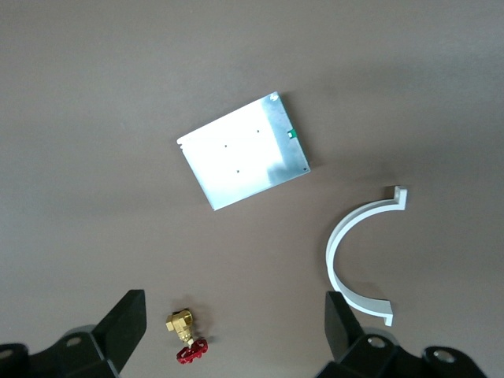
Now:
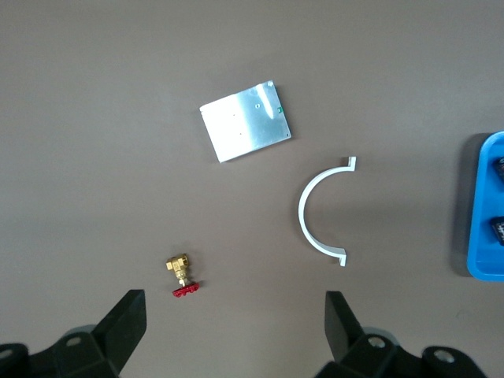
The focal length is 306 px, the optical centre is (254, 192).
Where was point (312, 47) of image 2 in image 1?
[335, 29]
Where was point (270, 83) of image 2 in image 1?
[274, 96]
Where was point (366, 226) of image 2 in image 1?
[420, 273]
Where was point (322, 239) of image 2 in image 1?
[359, 290]
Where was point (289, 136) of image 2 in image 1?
[307, 170]
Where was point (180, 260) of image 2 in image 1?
[182, 319]
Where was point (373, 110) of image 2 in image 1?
[433, 117]
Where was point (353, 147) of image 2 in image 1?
[401, 172]
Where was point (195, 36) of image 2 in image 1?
[161, 31]
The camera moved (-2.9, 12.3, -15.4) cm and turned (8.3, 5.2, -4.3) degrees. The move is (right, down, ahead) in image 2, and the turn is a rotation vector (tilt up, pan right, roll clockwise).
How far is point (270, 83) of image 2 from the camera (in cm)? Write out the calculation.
Match in image 1: (274, 96)
Lens distortion: small
Without the rotation = (274, 96) rotated by (-8.3, -5.2, 4.3) degrees = (251, 144)
Parallax in y = 144 - 83 = 61 px
Pixels from centre = 144 - 192 = -48 px
Depth = (focal length * move down - pixels from centre * move ahead) / parallax = (306 * 12.3 - (-48) * (-15.4)) / 61 = (3763.8 - 739.2) / 61 = 3024.6 / 61 = 49.6 cm
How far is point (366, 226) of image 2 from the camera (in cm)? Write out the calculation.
Match in image 1: (420, 273)
Lens distortion: small
Without the rotation = (420, 273) rotated by (-8.3, -5.2, 4.3) degrees = (385, 329)
Parallax in y = 329 - 226 = 103 px
Pixels from centre = 329 - 192 = 137 px
Depth = (focal length * move down - pixels from centre * move ahead) / parallax = (306 * 12.3 - 137 * (-15.4)) / 103 = (3763.8 - (-2109.8)) / 103 = 5873.6 / 103 = 57.0 cm
